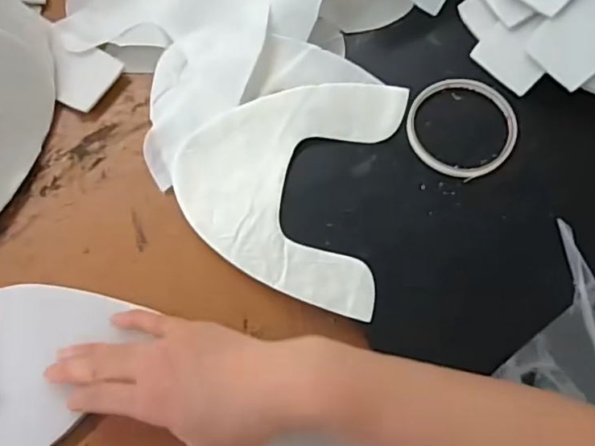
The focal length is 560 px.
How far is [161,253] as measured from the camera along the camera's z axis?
0.432 metres

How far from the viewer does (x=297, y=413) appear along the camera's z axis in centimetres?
31.5

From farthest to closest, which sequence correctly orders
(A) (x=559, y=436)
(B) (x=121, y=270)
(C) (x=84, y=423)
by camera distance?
(B) (x=121, y=270) > (C) (x=84, y=423) > (A) (x=559, y=436)

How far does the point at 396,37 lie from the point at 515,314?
247 millimetres

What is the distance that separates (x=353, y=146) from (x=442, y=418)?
21.5 cm

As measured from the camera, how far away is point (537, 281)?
40.7 cm

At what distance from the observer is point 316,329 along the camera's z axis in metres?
0.409

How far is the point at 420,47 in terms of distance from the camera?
47.6 cm

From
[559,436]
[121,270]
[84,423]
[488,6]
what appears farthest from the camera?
[488,6]

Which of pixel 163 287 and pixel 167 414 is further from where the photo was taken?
pixel 163 287

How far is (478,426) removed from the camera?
322mm

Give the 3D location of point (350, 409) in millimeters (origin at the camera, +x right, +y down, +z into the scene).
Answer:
(30, 106, 317)

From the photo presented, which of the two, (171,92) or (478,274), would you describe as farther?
(171,92)

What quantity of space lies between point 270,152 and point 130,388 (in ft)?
0.660

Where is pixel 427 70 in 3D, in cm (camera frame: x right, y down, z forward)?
(10.7, -12.5, 46.2)

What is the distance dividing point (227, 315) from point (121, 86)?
22.3cm

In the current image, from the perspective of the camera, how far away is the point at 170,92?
456mm

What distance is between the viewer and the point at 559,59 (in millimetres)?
442

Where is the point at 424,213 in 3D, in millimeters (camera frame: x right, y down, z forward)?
(96, -7, 428)

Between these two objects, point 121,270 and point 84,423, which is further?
point 121,270

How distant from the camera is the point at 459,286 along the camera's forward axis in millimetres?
408

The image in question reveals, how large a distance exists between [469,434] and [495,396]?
1.03 inches

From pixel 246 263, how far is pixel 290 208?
0.053 meters
